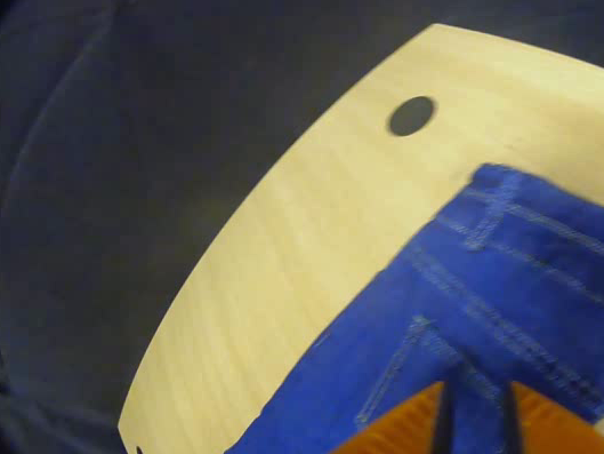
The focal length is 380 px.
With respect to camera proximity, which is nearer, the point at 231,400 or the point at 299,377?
the point at 299,377

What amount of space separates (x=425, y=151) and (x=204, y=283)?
341 millimetres

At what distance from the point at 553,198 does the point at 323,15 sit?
1.113 feet

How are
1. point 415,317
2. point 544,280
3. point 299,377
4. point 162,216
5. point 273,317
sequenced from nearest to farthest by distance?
point 544,280 → point 415,317 → point 299,377 → point 273,317 → point 162,216

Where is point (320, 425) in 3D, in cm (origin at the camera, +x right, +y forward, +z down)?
(-0.2, 24.1, 16.4)

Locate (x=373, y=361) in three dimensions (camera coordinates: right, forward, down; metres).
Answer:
(0.043, 0.232, 0.103)

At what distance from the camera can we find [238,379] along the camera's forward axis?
35.3 centimetres

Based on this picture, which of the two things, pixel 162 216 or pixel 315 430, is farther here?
pixel 162 216

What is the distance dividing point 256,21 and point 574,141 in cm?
34.1

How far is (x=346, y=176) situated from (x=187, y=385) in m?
0.359

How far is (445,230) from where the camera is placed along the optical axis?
24.2 centimetres

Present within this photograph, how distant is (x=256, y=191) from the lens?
48.4 cm

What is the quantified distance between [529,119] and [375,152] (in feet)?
0.497

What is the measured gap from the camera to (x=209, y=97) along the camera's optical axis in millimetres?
386

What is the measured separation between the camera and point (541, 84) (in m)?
0.248

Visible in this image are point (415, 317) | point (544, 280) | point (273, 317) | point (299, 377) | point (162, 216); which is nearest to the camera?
point (544, 280)

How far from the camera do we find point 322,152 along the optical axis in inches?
16.31

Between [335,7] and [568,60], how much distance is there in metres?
0.265

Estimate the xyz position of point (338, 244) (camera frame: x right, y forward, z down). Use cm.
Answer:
(3.2, 32.3, 1.7)

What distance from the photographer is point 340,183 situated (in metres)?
0.362

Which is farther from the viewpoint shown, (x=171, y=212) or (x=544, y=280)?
(x=171, y=212)

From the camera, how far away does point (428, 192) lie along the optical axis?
27.7 cm

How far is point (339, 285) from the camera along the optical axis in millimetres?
300
